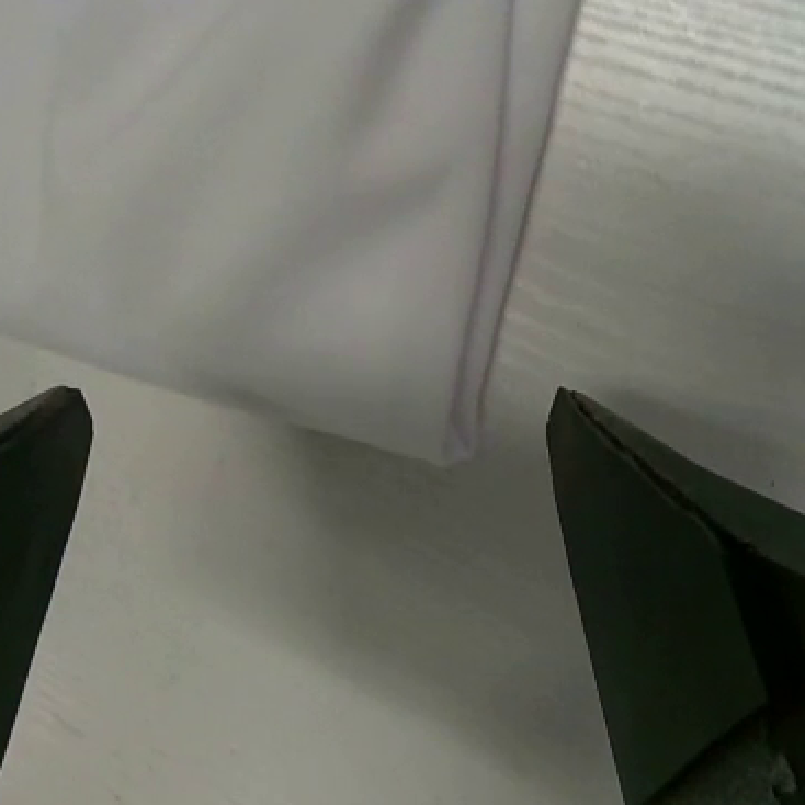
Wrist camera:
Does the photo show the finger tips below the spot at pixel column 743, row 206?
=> Yes
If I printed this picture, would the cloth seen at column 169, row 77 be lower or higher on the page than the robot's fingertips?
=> Higher
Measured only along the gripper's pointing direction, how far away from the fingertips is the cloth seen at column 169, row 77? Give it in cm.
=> 9.0 cm
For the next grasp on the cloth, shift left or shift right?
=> Left
